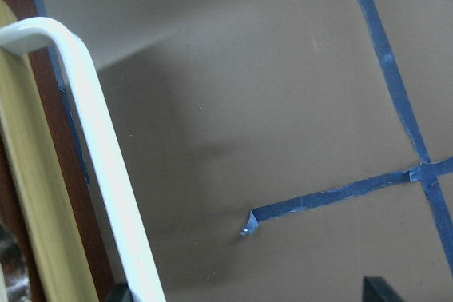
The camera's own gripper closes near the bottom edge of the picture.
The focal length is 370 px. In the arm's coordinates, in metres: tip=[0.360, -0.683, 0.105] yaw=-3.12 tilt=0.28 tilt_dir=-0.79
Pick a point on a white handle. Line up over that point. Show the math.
White handle: at (25, 36)
Going straight down, the gripper lands at: (267, 248)
Offset right in the image ≈ -0.087 m
Offset up in the image ≈ 0.109 m
Image right, in the arm's axes = (cos(yaw), sin(yaw)) = (cos(-3.12), sin(-3.12)) = (-1.000, -0.022)
Image up, in the arm's axes = (-sin(yaw), cos(yaw)) = (0.022, -1.000)
Move = offset right × image right + offset up × image up = -0.087 × (-1.000, -0.022) + 0.109 × (0.022, -1.000) = (0.089, -0.107) m
Target = tip + move = (0.360, -0.683) + (0.089, -0.107) = (0.449, -0.790) m
Length of the move = √(0.089² + (-0.107)²) = 0.139 m
Lined up to begin with (within 0.02 m)? 0.139 ≥ 0.02, so no
